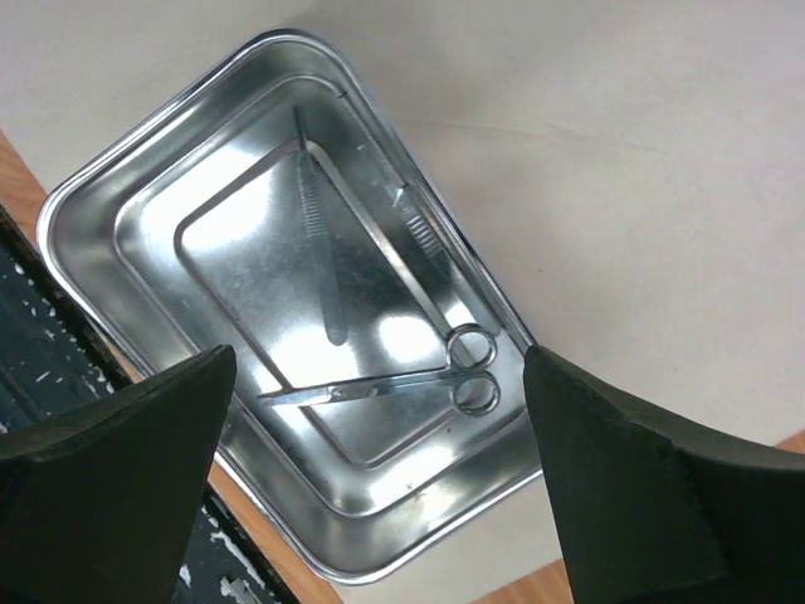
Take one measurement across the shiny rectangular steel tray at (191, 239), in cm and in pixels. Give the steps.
True span ≈ 23.7 cm
Opposite edges: (157, 113), (464, 520)
Apparent span = √((464 − 157)² + (520 − 113)²) = 510 px
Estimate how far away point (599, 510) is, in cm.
9.5
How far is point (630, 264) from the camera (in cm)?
26.8
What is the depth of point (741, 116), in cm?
25.5
